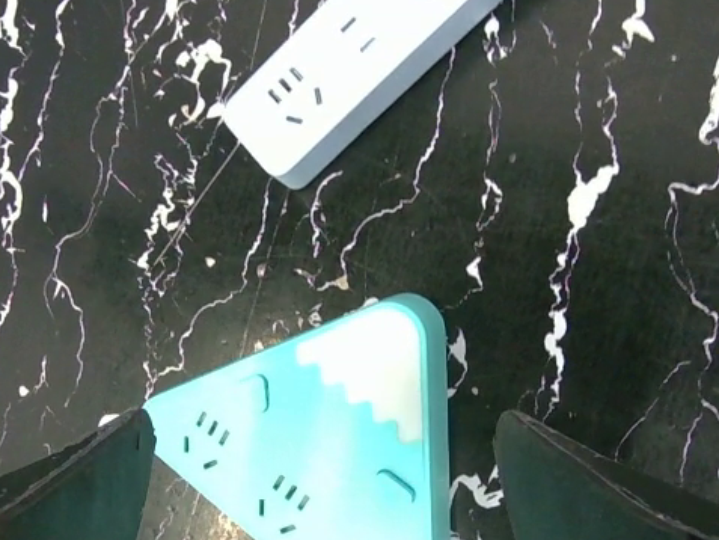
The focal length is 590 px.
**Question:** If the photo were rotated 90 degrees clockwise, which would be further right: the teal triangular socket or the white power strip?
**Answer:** The white power strip

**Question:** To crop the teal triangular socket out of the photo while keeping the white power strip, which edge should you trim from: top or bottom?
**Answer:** Bottom

